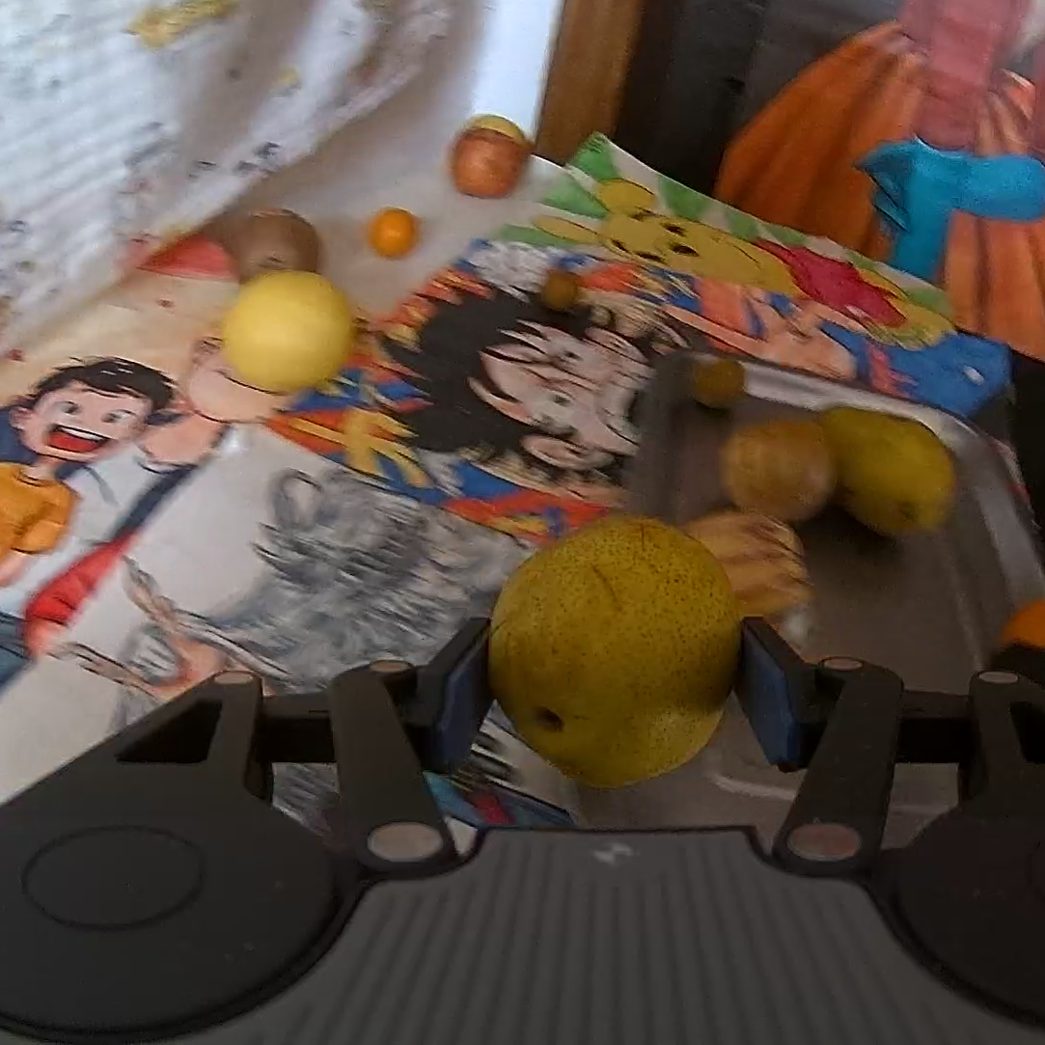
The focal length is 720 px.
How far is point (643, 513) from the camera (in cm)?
27.2
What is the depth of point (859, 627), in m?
0.260
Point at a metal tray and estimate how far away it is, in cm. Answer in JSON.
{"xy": [922, 607], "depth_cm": 27.5}
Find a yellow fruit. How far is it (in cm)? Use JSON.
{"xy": [617, 633], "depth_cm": 12.2}
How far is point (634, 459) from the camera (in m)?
0.298
